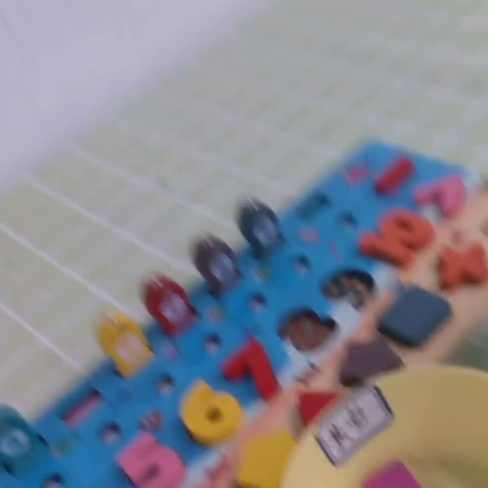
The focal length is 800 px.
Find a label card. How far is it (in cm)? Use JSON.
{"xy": [364, 415], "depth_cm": 38.1}
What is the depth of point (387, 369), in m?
0.435
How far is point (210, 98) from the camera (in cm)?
76.3
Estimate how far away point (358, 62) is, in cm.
73.4
